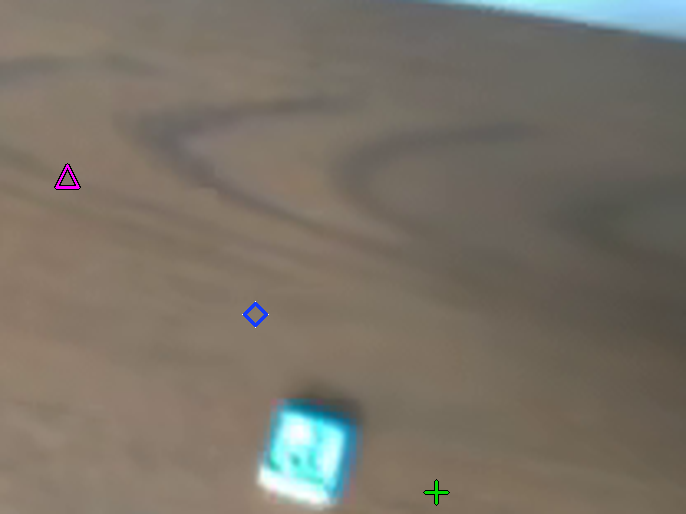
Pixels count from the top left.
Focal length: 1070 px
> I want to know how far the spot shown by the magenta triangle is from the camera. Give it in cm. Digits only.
51.1
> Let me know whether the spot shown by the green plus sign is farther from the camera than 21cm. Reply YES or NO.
YES
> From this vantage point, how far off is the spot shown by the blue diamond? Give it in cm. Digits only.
49.6
